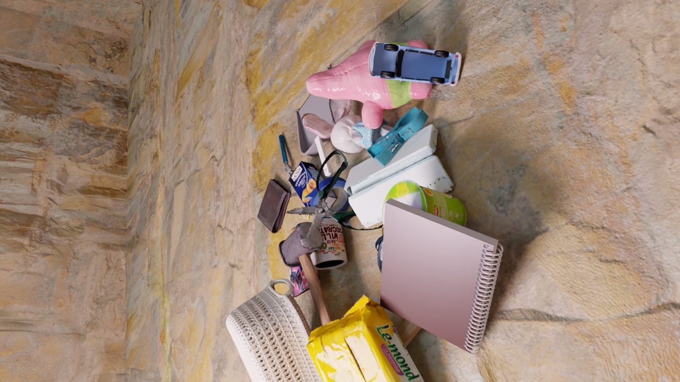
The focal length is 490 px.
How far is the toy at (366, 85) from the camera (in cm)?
90.4
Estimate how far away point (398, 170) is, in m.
0.832
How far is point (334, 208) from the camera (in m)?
0.947
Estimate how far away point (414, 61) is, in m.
0.785
